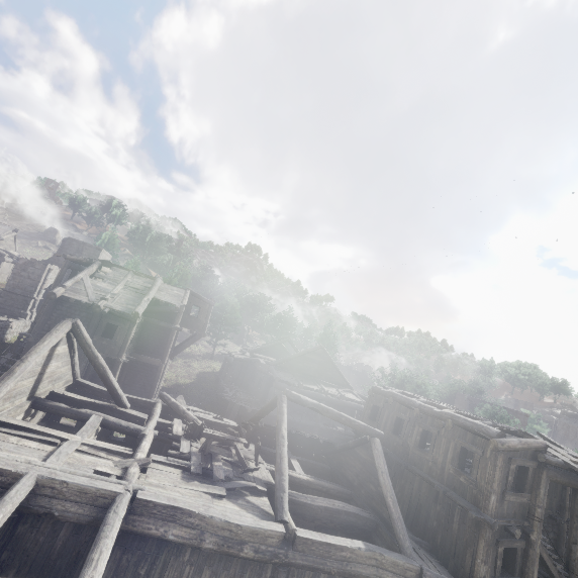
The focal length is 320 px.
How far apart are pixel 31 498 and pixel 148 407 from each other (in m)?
9.04

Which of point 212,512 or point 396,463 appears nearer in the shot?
point 212,512

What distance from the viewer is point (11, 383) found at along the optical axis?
968 centimetres

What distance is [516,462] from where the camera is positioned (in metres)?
12.3

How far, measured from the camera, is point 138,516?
8.33 meters

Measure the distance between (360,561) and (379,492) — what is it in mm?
3652

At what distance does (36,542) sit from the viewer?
7.70 m

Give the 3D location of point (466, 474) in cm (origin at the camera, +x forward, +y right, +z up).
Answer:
(1298, 705, -743)

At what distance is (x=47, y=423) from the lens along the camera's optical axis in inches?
616

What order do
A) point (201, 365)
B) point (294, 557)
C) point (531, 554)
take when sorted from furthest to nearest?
point (201, 365) → point (531, 554) → point (294, 557)

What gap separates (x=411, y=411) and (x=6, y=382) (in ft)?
55.8

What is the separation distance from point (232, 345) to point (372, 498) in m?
53.9

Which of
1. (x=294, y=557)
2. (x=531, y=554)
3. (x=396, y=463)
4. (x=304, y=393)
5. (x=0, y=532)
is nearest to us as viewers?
(x=0, y=532)

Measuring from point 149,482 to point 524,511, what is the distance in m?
13.7

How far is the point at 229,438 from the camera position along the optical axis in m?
14.2

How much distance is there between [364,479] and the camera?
46.9 feet

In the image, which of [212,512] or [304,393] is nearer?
[212,512]

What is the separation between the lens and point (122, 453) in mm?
10566

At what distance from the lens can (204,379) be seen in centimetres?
3515

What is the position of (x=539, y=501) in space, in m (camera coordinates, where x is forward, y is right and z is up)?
(12.31, 9.41, -8.06)

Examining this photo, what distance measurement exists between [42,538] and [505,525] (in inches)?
578

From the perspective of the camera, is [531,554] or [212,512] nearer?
[212,512]

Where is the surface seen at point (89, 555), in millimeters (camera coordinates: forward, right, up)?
(6651, -4131, -5524)
